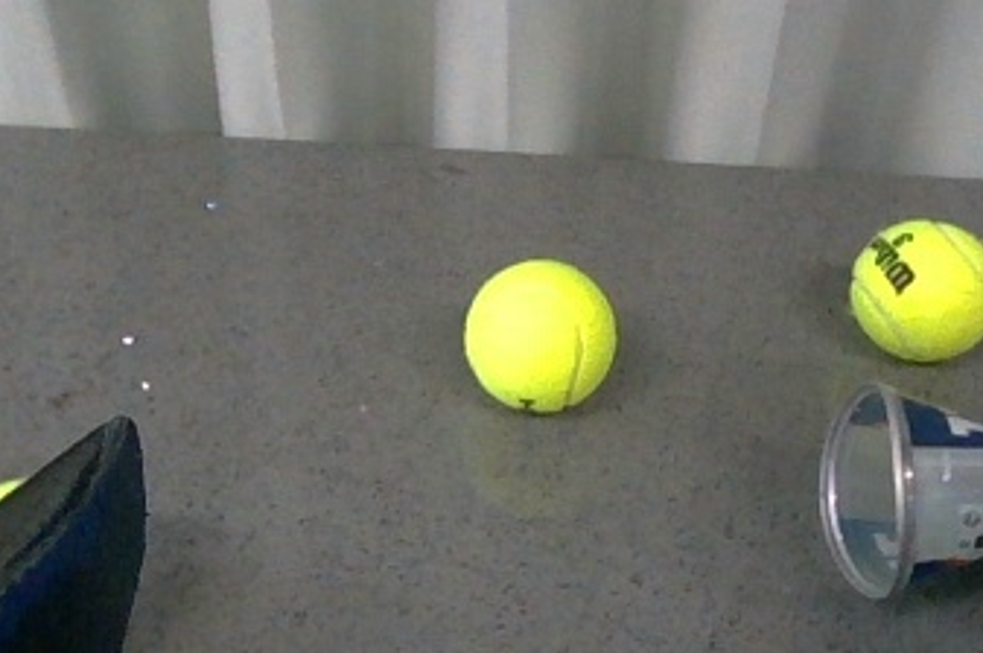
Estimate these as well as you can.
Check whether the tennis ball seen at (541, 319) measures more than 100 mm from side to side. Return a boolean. false
